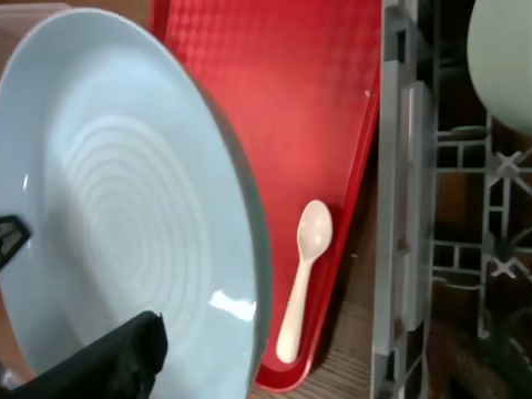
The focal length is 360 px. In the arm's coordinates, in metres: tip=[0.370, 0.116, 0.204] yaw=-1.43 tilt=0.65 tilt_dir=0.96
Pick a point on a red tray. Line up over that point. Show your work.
Red tray: pixel (279, 55)
Spot straight below the gripper: (395, 264)
Error right in the image ≈ -0.132 m
Error up in the image ≈ 0.171 m
Image right, in the arm's axes = (cos(yaw), sin(yaw)) = (cos(-1.43), sin(-1.43)) = (0.140, -0.990)
Image up, in the arm's axes = (-sin(yaw), cos(yaw)) = (0.990, 0.140)
Move = error right × image right + error up × image up = -0.132 × (0.140, -0.990) + 0.171 × (0.990, 0.140) = (0.151, 0.155) m
Target = tip + move = (0.370, 0.116) + (0.151, 0.155) = (0.521, 0.271) m
Distance to move = √(0.151² + 0.155²) = 0.216 m
Lined up already (within 0.02 m)? 0.216 ≥ 0.02, so no
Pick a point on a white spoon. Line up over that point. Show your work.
White spoon: pixel (314, 234)
Spot straight below the gripper: (395, 264)
Error right in the image ≈ -0.092 m
Error up in the image ≈ 0.003 m
Image right, in the arm's axes = (cos(yaw), sin(yaw)) = (cos(-1.43), sin(-1.43)) = (0.140, -0.990)
Image up, in the arm's axes = (-sin(yaw), cos(yaw)) = (0.990, 0.140)
Move = error right × image right + error up × image up = -0.092 × (0.140, -0.990) + 0.003 × (0.990, 0.140) = (-0.010, 0.091) m
Target = tip + move = (0.370, 0.116) + (-0.010, 0.091) = (0.360, 0.207) m
Distance to move = √((-0.010)² + 0.091²) = 0.092 m
Lined up already (within 0.02 m)? 0.092 ≥ 0.02, so no
